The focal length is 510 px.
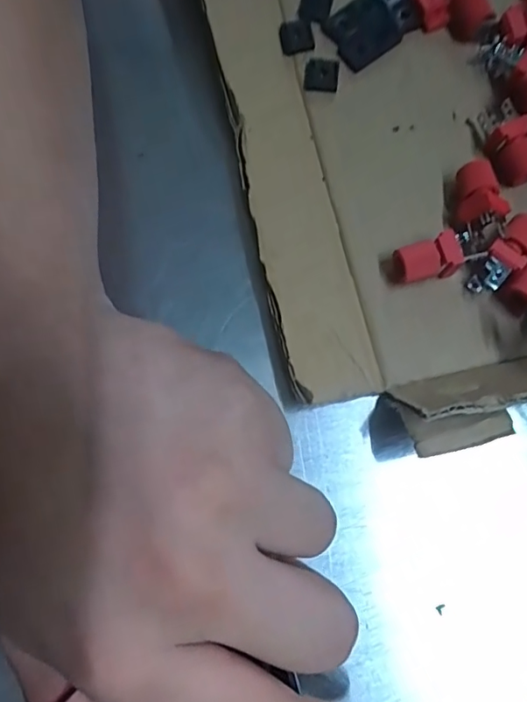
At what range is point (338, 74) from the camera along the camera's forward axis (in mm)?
217

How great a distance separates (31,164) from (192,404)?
0.405 ft

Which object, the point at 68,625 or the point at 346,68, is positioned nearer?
the point at 68,625

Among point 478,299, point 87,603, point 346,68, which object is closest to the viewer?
point 87,603

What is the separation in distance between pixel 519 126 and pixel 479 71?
0.039 metres

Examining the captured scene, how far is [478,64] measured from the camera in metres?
0.221

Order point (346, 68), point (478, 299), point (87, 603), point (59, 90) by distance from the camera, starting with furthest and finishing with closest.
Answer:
point (346, 68), point (478, 299), point (59, 90), point (87, 603)

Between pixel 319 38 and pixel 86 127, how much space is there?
0.388 ft

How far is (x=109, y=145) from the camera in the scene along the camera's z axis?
0.426 meters

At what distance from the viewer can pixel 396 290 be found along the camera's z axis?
0.652ft

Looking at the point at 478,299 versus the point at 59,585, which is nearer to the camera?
the point at 59,585

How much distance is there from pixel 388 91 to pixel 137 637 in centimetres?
22.0

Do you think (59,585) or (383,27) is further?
(383,27)

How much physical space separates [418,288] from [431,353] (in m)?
0.026

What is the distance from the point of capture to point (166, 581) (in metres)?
0.105

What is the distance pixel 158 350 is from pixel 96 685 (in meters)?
0.075

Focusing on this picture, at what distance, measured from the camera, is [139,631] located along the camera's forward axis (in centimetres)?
10.6

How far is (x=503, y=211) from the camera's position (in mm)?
194

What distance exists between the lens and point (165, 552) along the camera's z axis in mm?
107

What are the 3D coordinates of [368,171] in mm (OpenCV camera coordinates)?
(44, -75, 211)

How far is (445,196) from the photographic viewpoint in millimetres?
208

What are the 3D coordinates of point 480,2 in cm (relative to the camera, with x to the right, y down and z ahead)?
(9.1, -14.7, 21.3)

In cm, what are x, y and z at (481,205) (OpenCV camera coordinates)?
(8.3, -5.6, 19.4)
